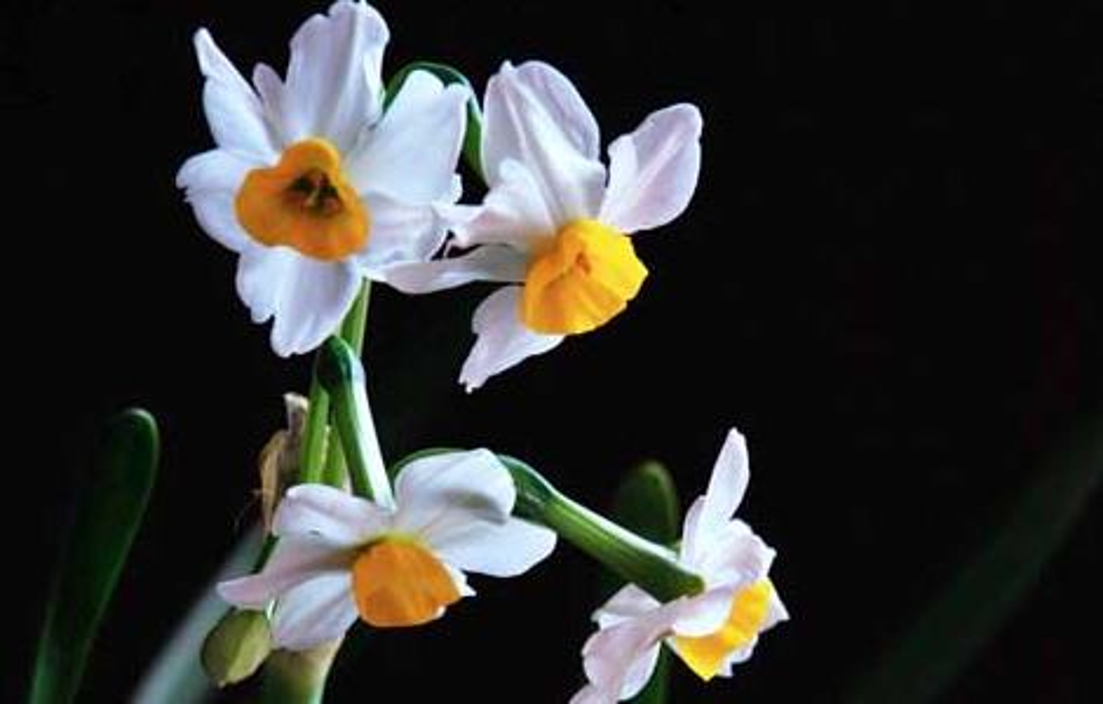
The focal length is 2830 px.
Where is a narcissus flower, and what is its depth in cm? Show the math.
Location: (390, 550)
Endpoints: (226, 599), (550, 531)
Size in pixels = √((550 − 226)² + (599 − 531)²) = 331 px
Real size ≈ 3.0 cm
Depth = focal length × real size ÷ size in pixels = 2830 × 3.0 ÷ 331 = 25.6 cm
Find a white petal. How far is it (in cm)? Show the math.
Location: (545, 137)
Endpoints: (503, 66), (592, 217)
Size in pixels = √((592 − 503)² + (217 − 66)²) = 175 px
Real size ≈ 1.6 cm
Depth = focal length × real size ÷ size in pixels = 2830 × 1.6 ÷ 175 = 25.9 cm
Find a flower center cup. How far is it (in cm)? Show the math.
Location: (303, 205)
Endpoints: (245, 179), (367, 231)
Size in pixels = √((367 − 245)² + (231 − 179)²) = 133 px
Real size ≈ 1.2 cm
Depth = focal length × real size ÷ size in pixels = 2830 × 1.2 ÷ 133 = 25.5 cm
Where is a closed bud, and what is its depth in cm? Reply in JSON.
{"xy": [235, 646], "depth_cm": 26.8}
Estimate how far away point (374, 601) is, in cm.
25.7
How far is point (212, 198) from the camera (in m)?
0.260
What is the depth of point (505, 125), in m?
0.261
